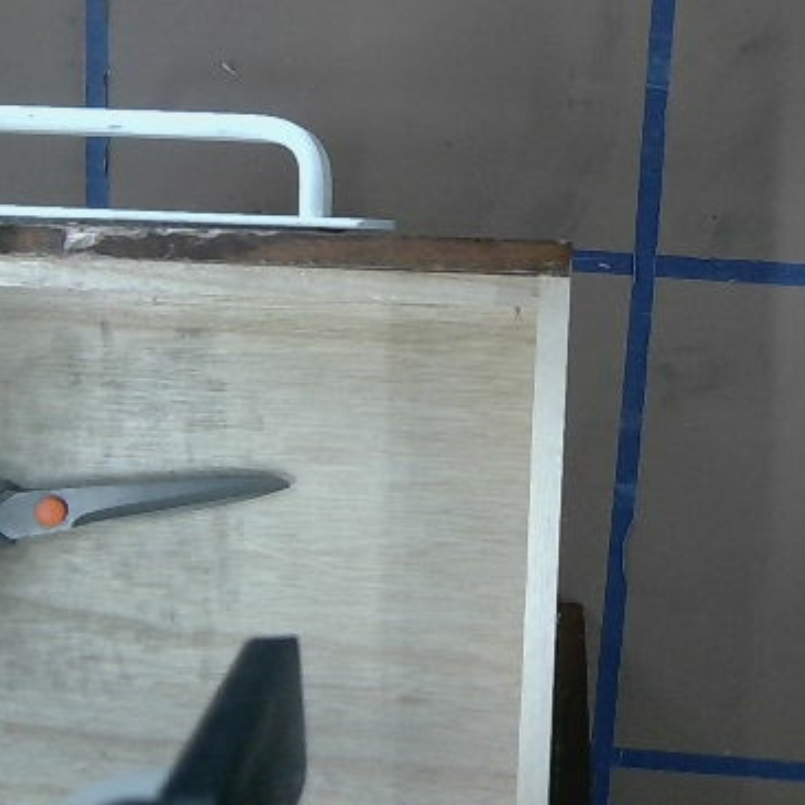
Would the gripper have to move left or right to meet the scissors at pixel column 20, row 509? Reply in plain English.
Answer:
The answer is left.
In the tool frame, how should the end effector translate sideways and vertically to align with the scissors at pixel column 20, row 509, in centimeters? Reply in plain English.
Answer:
It's 18.5 centimetres left and 3.8 centimetres down.
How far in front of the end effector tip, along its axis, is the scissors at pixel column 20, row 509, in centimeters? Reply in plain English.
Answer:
The scissors at pixel column 20, row 509: 17.8 centimetres.
